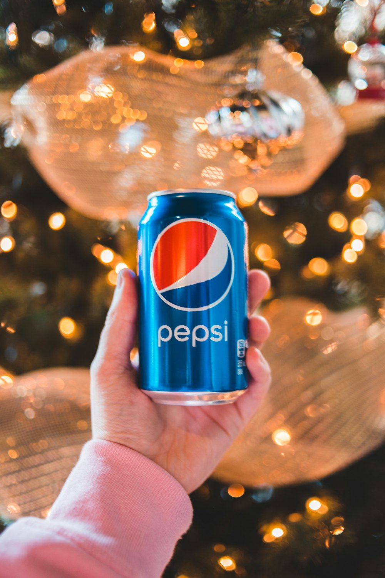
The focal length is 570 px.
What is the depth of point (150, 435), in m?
0.348
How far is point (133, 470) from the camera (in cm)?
32.3
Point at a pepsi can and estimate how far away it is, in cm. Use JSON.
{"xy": [193, 298], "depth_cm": 31.8}
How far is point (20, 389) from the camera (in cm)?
42.8
